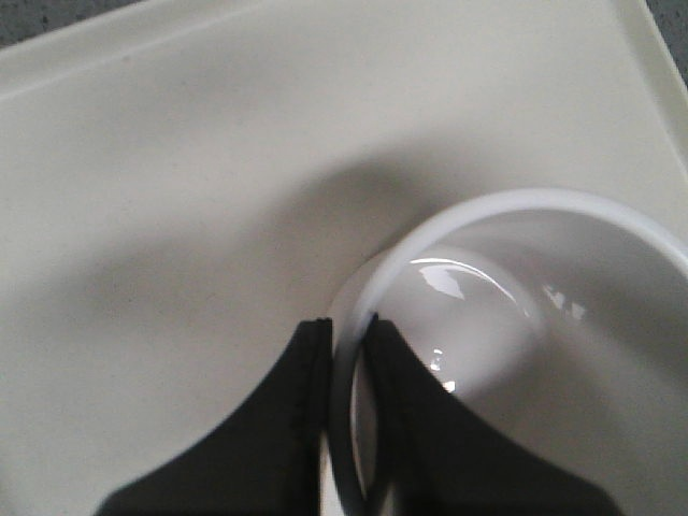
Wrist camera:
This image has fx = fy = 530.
How far away from the viewer does pixel (x=356, y=60) sit? 194 millimeters
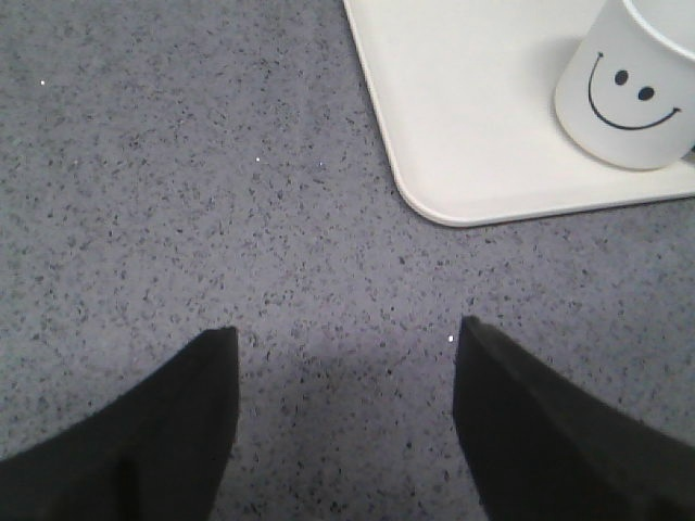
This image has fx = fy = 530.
How far away from the viewer does pixel (x=167, y=151) sit? 293 millimeters
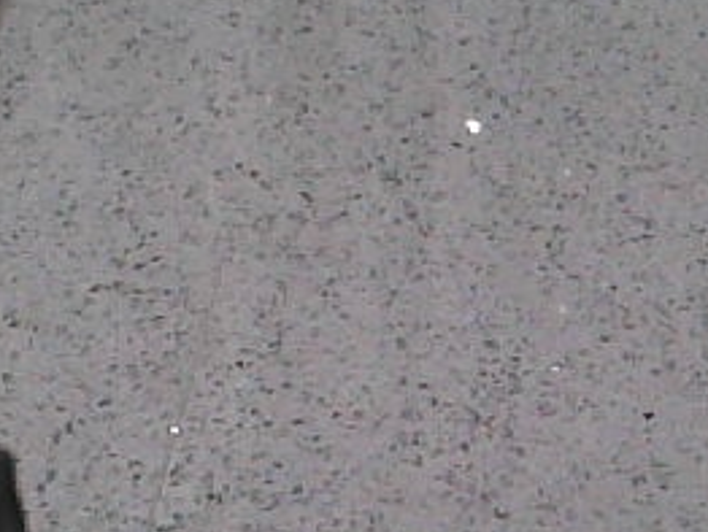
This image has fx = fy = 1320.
How far away from the viewer does pixel (x=198, y=174) sit? 384 millimeters
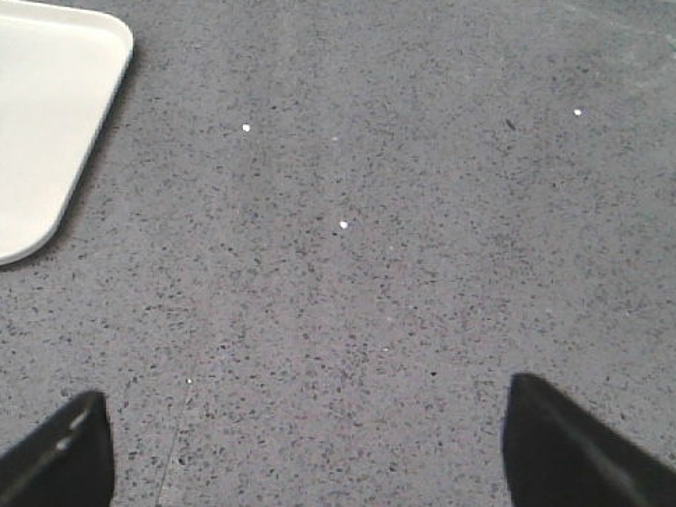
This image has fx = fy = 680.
How far away from the viewer does pixel (x=7, y=106) sit? 430 millimeters
